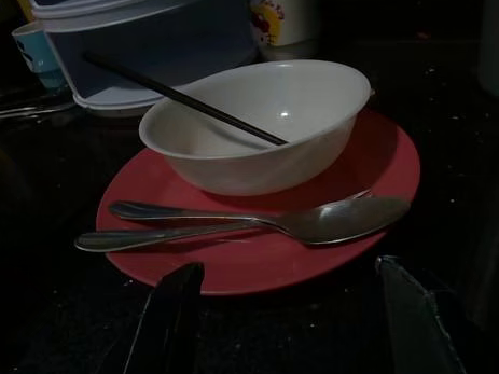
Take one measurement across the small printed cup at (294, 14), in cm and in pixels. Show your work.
True span: about 7.2 cm
Edges: (252, 17), (318, 13)
Span in pixels = sqrt((318 - 252)^2 + (17 - 13)^2) = 66 px
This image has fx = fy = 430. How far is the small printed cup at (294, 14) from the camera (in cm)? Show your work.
Depth = focal length * true span / span in pixels = 430 * 7.2 / 66 = 46.9 cm
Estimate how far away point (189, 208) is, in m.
0.288
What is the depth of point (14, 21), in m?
0.622
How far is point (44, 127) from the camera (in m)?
0.487
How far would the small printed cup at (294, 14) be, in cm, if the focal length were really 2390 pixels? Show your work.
Depth = focal length * true span / span in pixels = 2390 * 7.2 / 66 = 260.7 cm
